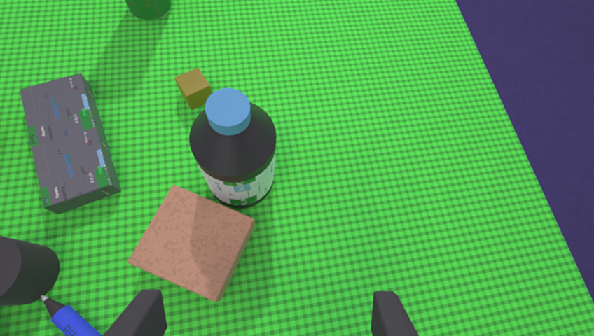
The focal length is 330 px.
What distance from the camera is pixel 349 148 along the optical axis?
37.9 centimetres

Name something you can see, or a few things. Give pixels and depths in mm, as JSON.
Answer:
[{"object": "bottle", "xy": [235, 148], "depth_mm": 237}, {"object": "marker", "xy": [68, 319], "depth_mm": 277}, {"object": "cube", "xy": [193, 87], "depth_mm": 356}, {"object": "cylinder", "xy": [26, 271], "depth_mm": 261}, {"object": "box", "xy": [193, 243], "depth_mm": 290}]

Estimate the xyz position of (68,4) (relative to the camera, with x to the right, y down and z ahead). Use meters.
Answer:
(-0.292, -0.209, 0.417)

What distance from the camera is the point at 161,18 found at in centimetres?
42.2

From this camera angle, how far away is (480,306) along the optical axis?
328 mm

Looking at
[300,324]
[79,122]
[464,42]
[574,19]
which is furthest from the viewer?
[574,19]

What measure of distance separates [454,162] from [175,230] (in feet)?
1.037

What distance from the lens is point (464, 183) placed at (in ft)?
1.234

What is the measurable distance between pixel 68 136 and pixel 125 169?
2.38 inches

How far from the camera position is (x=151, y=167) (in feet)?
1.143

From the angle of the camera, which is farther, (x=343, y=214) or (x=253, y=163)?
(x=343, y=214)

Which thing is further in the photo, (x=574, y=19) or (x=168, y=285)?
(x=574, y=19)

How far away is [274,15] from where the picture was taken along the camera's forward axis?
1.451 ft

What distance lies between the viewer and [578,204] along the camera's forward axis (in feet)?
3.759

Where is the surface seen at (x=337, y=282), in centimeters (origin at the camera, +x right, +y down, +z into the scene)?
(4.0, 11.4, 32.3)

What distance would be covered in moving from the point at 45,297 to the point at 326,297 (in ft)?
0.828

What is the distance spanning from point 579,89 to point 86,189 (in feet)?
5.712

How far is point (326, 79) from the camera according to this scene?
0.412 meters
